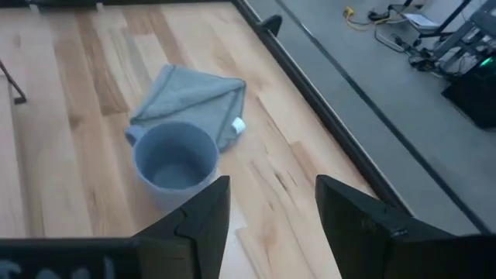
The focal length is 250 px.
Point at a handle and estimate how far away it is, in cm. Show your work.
Location: (135, 131)
Endpoints: (127, 140), (139, 126)
Span in pixels = sqrt((139 - 127)^2 + (140 - 126)^2) = 18 px
Physical span: about 2.8 cm
Distance = focal length * physical span / span in pixels = 250 * 2.8 / 18 = 38.9 cm
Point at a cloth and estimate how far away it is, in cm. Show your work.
Location: (194, 97)
Endpoints: (150, 91), (236, 117)
Span in pixels = sqrt((236 - 150)^2 + (117 - 91)^2) = 90 px
Physical span: about 14.7 cm
Distance = focal length * physical span / span in pixels = 250 * 14.7 / 90 = 40.8 cm
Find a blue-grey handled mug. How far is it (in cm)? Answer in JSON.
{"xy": [174, 147], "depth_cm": 31.9}
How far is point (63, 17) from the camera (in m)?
0.48
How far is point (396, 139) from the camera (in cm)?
183.2
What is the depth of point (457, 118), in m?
2.18
